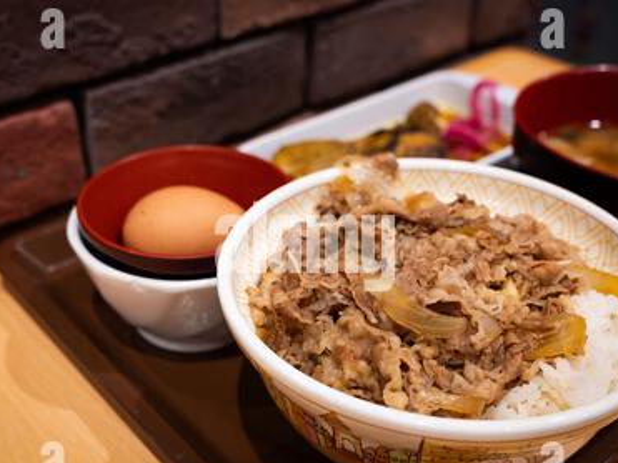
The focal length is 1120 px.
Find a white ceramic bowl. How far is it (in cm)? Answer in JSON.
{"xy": [157, 302], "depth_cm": 48.0}
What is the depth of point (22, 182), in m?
0.602
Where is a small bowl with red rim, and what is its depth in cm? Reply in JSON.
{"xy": [159, 175], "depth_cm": 54.3}
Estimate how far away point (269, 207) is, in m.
0.482
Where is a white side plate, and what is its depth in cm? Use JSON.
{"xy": [388, 114], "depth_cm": 69.9}
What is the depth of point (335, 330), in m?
0.435
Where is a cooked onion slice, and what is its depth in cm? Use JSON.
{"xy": [418, 315], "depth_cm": 43.0}
